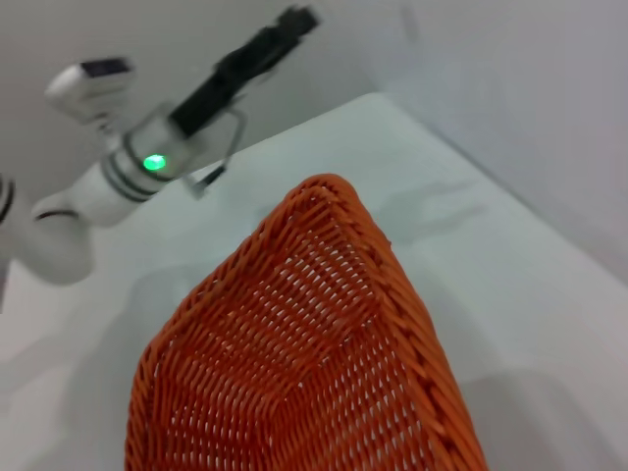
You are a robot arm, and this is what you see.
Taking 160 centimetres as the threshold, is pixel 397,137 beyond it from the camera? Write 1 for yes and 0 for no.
0

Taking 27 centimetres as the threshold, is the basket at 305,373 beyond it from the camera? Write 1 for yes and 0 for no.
1

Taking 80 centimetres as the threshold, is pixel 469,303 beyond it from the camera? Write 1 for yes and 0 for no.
0

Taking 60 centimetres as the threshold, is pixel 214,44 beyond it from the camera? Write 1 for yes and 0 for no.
1

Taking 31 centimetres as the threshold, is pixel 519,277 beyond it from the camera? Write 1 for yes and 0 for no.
1

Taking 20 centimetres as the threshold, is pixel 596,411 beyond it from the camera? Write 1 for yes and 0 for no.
1

